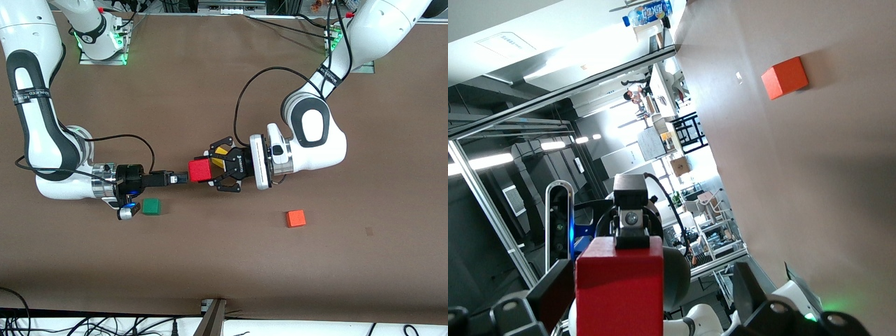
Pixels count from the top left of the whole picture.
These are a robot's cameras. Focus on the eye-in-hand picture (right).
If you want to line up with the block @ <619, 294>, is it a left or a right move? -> left
